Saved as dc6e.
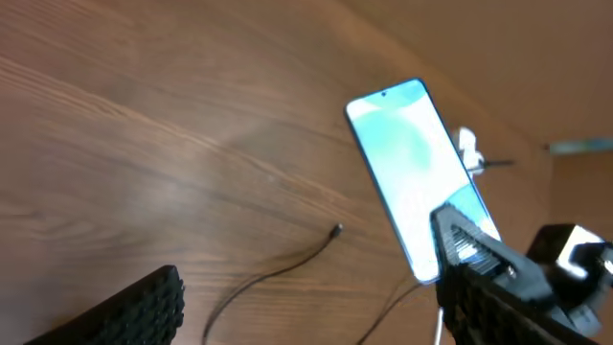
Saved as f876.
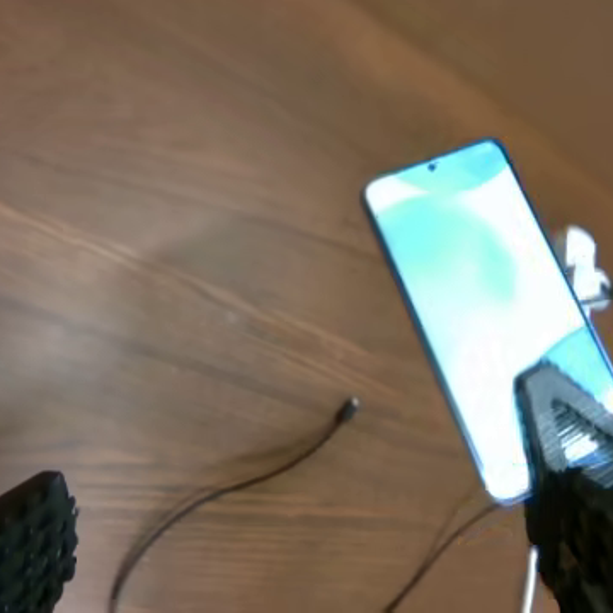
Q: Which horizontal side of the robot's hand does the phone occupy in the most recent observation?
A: Right
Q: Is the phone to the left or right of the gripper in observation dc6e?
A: Right
